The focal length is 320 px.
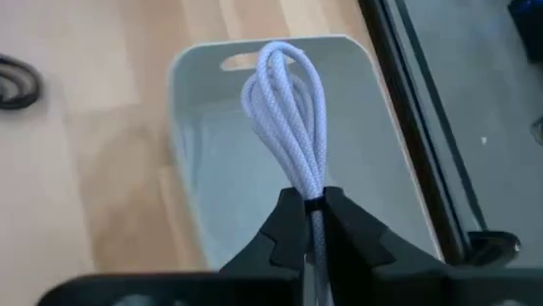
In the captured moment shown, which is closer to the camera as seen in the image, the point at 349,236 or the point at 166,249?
the point at 349,236

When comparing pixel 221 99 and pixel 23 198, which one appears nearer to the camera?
pixel 23 198

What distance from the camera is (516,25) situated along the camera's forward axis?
2240 millimetres

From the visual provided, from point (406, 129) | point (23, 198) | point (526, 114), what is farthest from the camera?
point (526, 114)

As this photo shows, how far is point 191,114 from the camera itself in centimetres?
23.3

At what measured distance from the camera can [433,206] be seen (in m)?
0.308

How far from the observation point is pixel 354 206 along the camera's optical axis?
8.9cm

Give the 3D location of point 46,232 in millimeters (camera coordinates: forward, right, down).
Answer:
(190, -131, 46)

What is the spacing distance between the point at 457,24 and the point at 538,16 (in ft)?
2.618

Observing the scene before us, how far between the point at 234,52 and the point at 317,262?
0.134m

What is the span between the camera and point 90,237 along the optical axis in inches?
7.78

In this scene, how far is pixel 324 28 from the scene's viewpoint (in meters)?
0.311

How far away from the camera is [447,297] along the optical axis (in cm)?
3.8

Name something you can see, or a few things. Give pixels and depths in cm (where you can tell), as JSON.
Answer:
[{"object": "pale grey bin", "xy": [194, 163], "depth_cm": 22.6}, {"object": "white braided USB-C cable", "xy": [287, 105]}]

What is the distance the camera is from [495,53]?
200.2 cm

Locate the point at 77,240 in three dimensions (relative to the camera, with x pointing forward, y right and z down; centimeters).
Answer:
(19.5, -11.6, 5.2)

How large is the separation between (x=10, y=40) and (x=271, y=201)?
200mm

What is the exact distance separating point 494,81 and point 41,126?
2.347 meters
